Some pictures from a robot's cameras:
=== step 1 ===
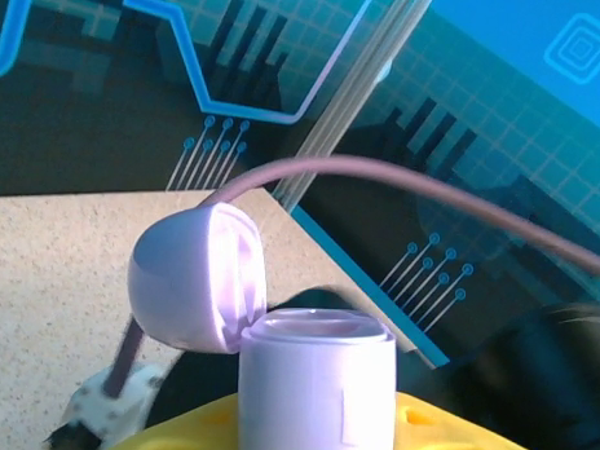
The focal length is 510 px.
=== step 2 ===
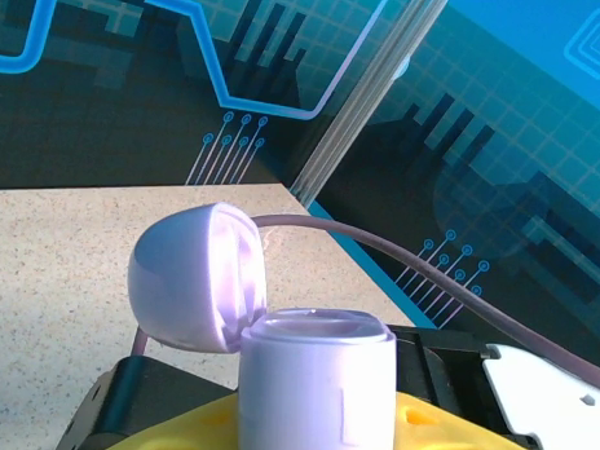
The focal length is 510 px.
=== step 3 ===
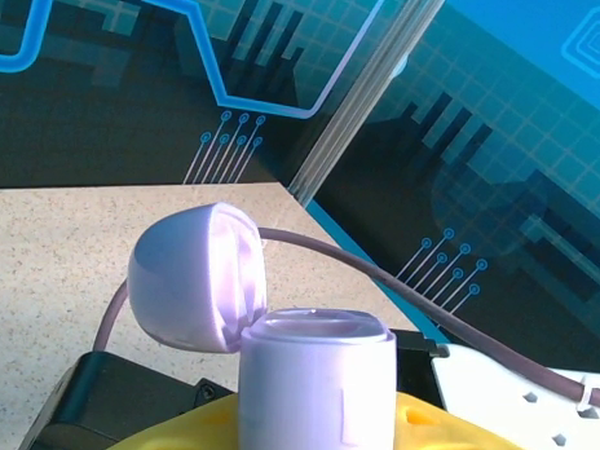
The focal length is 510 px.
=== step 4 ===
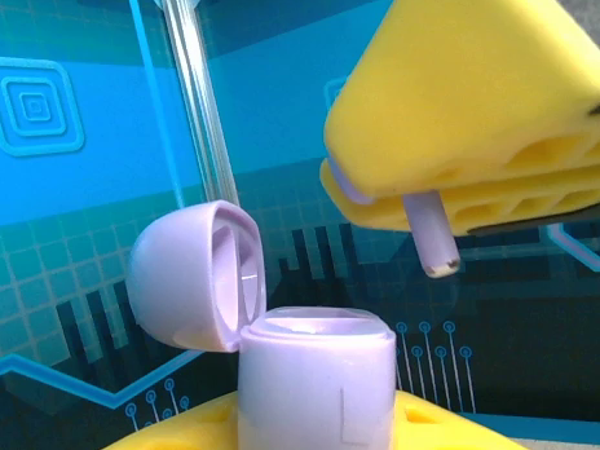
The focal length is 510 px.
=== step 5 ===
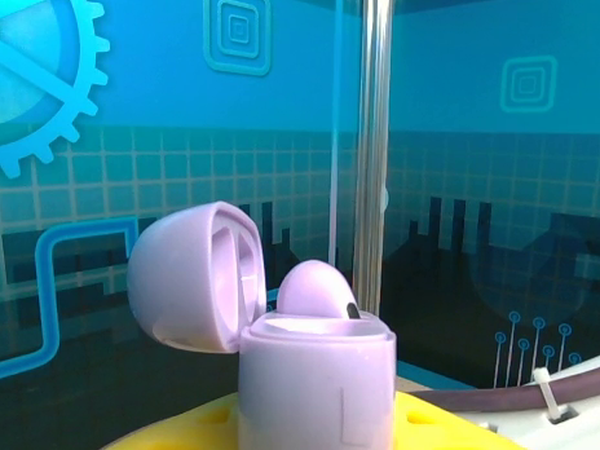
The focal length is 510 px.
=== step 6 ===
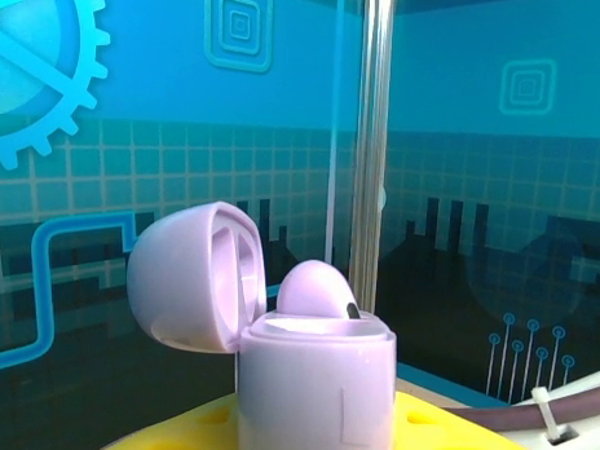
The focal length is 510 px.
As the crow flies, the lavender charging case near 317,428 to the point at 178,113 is 62.0cm.
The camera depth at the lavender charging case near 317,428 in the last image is 5.9cm.
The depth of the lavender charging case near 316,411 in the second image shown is 5.9cm.
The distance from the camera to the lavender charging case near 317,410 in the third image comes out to 6.0cm.
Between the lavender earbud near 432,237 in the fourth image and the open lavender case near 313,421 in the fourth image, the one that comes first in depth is the open lavender case.
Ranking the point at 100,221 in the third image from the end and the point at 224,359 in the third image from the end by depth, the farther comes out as the point at 224,359 in the third image from the end.
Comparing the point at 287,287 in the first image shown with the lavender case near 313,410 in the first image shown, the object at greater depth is the point at 287,287 in the first image shown.
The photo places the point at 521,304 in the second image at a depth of 76.3cm.
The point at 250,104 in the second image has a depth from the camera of 74.4cm.
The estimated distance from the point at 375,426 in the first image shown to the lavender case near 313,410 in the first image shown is 0.9cm.
